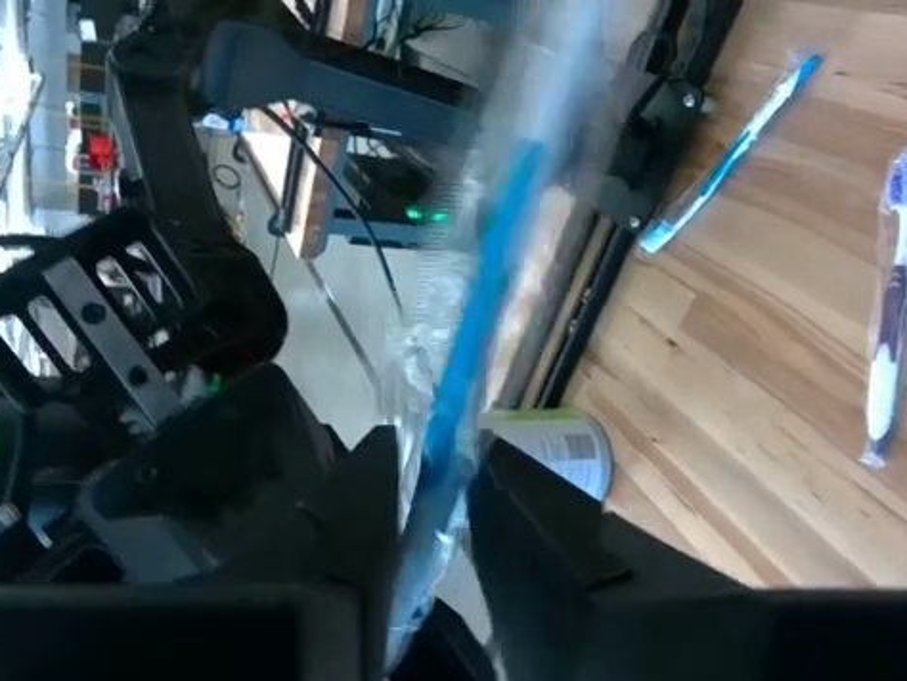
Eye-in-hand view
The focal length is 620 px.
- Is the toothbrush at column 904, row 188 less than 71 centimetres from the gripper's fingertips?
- Yes
